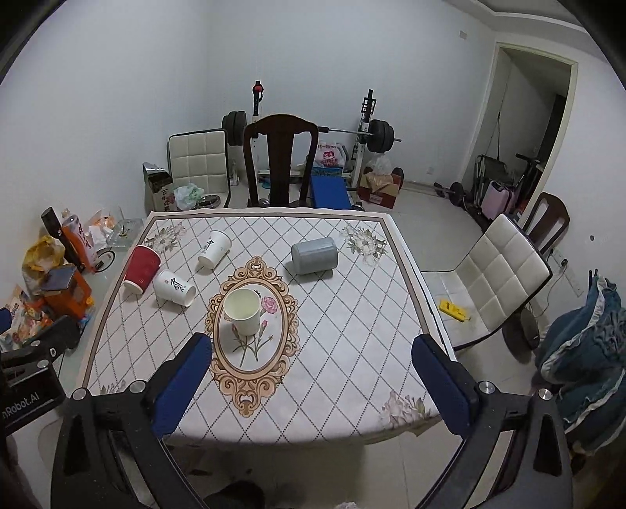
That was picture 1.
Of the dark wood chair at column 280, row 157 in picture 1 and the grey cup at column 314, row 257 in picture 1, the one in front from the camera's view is the grey cup.
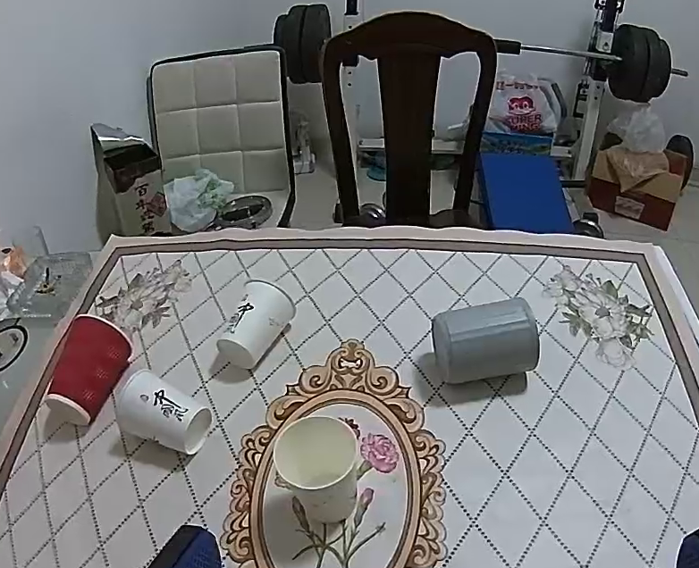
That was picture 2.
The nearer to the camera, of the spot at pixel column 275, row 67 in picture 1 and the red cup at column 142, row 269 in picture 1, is the red cup at column 142, row 269 in picture 1.
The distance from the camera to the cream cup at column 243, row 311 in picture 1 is 436 millimetres.
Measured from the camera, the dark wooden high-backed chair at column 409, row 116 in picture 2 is 1322 millimetres away.
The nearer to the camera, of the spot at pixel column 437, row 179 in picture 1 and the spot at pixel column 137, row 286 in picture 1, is the spot at pixel column 137, row 286 in picture 1.
